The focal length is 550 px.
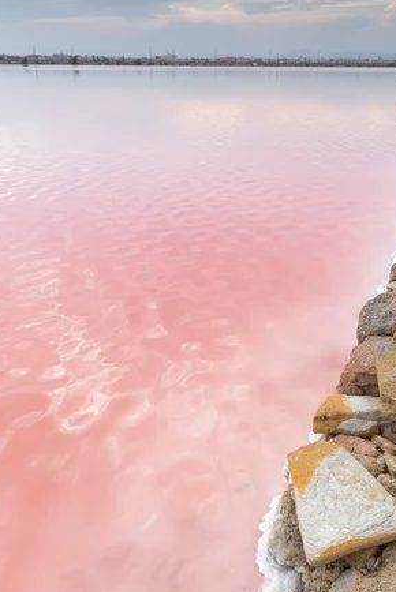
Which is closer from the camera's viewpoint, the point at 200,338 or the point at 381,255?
the point at 200,338

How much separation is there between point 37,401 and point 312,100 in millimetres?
26405

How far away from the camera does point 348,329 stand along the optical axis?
4.76 metres

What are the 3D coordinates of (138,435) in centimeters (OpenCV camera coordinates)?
(-37, 88, 342)

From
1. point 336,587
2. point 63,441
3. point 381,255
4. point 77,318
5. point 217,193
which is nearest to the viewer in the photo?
point 336,587

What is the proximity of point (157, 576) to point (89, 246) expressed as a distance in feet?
15.4

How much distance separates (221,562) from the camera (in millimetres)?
2556

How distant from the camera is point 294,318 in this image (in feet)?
16.1

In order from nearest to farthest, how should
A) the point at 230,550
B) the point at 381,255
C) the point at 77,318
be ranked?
1. the point at 230,550
2. the point at 77,318
3. the point at 381,255

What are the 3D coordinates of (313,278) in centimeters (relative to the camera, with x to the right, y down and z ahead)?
(122, -18, 576)

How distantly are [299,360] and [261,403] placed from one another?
2.18 ft

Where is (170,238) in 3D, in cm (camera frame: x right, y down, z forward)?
(-35, -72, 691)

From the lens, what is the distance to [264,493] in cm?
298

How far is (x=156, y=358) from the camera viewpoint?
4.25 m

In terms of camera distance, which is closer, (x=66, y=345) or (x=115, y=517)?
(x=115, y=517)

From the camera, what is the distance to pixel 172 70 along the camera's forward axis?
75.5 metres

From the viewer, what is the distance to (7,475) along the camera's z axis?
311 centimetres

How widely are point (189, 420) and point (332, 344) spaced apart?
1.56 m

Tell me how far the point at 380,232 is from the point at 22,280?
4511 millimetres

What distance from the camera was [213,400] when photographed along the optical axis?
3.76m

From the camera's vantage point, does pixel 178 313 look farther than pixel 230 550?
Yes

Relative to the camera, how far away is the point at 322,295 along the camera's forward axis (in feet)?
17.8

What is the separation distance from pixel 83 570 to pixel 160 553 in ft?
1.20
